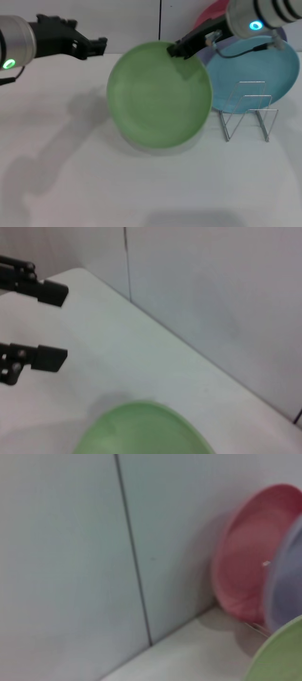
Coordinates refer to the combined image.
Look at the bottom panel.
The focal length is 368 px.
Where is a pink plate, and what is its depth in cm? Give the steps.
Pixel: (253, 554)
Opposite edges: (229, 614), (274, 485)
Size in the image = sqrt((274 - 229)^2 + (614 - 485)^2) = 137 px
Physical size: about 18.5 cm
Depth = focal length * physical size / size in the image = 368 * 18.5 / 137 = 49.7 cm
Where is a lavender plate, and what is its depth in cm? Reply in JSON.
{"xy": [285, 578], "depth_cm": 44.0}
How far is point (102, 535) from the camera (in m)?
0.428
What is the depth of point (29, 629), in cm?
42.1
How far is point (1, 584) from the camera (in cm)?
38.0
